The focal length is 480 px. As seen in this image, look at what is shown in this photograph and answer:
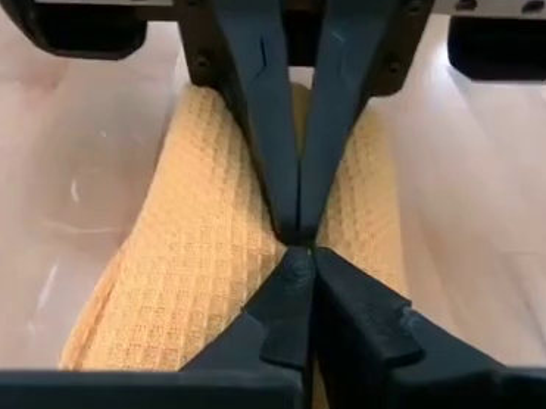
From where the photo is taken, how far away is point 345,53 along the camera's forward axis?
0.399 ft

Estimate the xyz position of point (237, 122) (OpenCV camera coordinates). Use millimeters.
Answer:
(-10, -23, 134)

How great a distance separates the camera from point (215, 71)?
0.14 m

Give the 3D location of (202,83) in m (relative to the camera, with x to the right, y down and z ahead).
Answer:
(-0.021, -0.037, 0.143)

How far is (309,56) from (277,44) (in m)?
0.02

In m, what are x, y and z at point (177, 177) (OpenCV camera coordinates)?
(-0.025, -0.007, 0.123)

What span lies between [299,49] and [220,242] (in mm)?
63

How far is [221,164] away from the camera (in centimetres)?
12.5

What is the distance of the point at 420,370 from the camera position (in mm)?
57

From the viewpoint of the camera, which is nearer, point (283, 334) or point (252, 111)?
point (283, 334)

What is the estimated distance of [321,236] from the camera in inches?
4.46

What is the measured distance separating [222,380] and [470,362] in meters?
0.04

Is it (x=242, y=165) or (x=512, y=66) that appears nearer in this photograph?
(x=242, y=165)

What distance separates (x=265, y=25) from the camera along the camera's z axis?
12.3 cm

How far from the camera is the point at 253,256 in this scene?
0.11 m

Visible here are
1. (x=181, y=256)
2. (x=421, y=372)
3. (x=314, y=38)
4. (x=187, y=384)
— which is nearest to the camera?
(x=187, y=384)

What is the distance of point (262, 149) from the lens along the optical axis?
0.12 metres

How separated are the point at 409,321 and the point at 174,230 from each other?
61 millimetres

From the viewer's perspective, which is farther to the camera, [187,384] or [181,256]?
[181,256]

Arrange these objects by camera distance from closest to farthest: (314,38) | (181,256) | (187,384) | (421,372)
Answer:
1. (187,384)
2. (421,372)
3. (181,256)
4. (314,38)

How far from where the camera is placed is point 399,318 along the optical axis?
0.235 ft

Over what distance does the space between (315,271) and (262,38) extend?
0.06 metres
